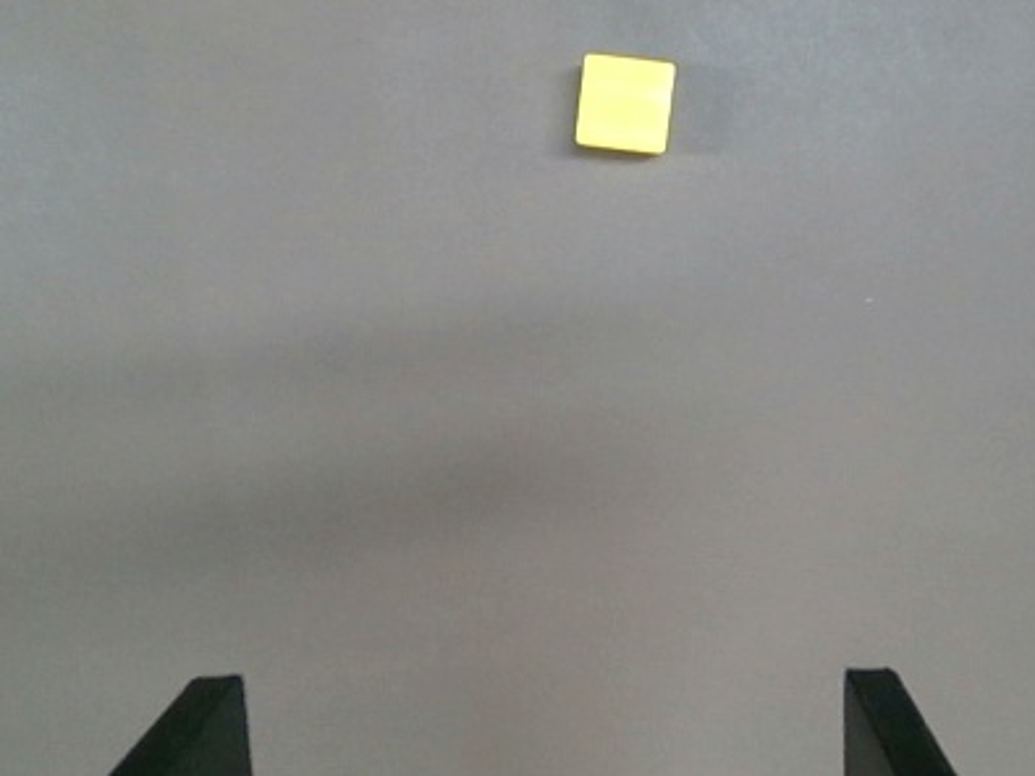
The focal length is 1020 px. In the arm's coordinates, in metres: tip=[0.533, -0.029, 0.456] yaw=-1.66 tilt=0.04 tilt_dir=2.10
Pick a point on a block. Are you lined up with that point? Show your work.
Block: at (627, 103)
Going straight down, the gripper lands at: (612, 315)
Offset right in the picture ≈ 0.011 m
Offset up in the picture ≈ 0.123 m
Picture right, in the arm's axes = (cos(yaw), sin(yaw)) = (cos(-1.66), sin(-1.66)) = (-0.089, -0.996)
Picture up, in the arm's axes = (-sin(yaw), cos(yaw)) = (0.996, -0.089)
Move = offset right × picture right + offset up × picture up = 0.011 × (-0.089, -0.996) + 0.123 × (0.996, -0.089) = (0.122, -0.022) m
New position = tip + move = (0.533, -0.029) + (0.122, -0.022) = (0.655, -0.051) m
Distance to move = √(0.122² + (-0.022)²) = 0.124 m
Lined up (within 0.02 m)? 0.124 ≥ 0.02, so no
